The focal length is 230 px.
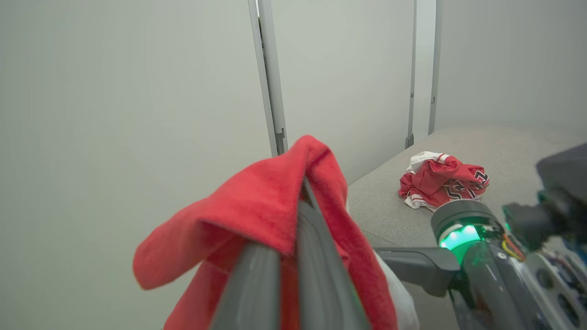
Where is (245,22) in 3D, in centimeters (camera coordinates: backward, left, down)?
(-61.4, 13.3, -37.6)

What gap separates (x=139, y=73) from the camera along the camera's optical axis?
0.472m

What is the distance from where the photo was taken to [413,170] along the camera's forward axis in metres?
0.471

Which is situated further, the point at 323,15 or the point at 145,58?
the point at 323,15

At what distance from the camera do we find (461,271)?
0.121 metres

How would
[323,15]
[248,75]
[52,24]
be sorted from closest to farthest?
[52,24] < [248,75] < [323,15]

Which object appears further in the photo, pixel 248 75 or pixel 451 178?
pixel 248 75

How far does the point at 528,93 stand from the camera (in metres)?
0.983

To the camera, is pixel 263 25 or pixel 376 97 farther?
pixel 376 97

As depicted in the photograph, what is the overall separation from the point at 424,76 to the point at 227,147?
50.77 inches

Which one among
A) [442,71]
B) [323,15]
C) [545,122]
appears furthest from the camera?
[442,71]

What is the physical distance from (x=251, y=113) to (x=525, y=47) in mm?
1232

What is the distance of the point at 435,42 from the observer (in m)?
1.236

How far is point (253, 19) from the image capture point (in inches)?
24.73

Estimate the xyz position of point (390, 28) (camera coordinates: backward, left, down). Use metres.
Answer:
(-1.106, -0.481, -0.648)

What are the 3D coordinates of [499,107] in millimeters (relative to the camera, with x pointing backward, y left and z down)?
(-1090, -1029, -257)

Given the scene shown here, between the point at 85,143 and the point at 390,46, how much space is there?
1267mm

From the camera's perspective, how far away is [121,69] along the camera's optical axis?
0.450 meters

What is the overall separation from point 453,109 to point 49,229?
1.701 metres

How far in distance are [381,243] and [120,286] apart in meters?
0.602

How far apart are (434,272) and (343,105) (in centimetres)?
91.1

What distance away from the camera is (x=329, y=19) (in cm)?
81.6

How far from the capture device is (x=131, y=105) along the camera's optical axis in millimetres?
473
